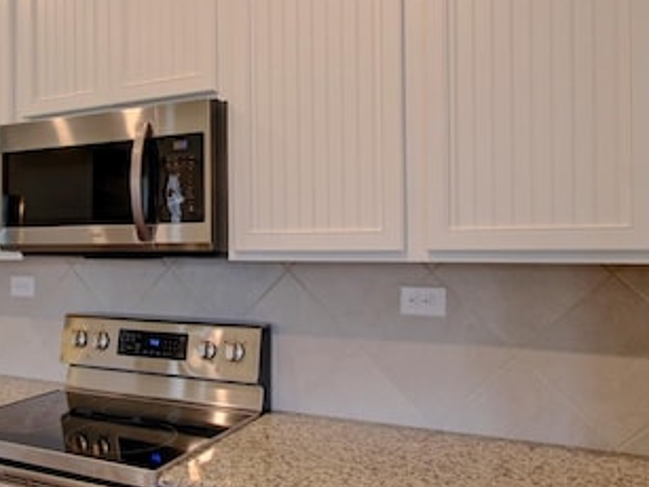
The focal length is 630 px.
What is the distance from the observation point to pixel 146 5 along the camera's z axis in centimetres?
169

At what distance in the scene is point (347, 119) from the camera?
1533 mm

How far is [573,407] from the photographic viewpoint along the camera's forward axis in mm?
1638

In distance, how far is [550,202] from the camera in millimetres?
1399

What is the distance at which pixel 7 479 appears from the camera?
144 centimetres

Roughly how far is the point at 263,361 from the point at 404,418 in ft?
1.40

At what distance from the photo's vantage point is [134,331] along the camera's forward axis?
1.98 m

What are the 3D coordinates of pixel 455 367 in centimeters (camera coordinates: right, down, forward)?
(33, 33, 173)

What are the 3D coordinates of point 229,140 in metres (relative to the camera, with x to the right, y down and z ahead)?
(-0.26, -0.27, 1.64)

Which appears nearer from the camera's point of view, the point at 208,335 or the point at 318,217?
the point at 318,217

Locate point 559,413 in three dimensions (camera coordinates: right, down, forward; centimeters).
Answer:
(56, 42, 165)

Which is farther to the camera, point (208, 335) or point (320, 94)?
point (208, 335)

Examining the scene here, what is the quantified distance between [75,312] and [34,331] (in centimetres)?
22

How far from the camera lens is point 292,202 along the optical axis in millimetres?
1588

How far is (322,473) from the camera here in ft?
4.46

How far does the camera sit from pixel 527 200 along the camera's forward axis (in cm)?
142

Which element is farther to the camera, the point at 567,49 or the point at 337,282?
the point at 337,282

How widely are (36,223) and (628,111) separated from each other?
1.49m

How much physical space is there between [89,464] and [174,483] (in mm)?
232

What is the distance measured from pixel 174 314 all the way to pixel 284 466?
792 millimetres

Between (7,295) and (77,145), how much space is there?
90cm
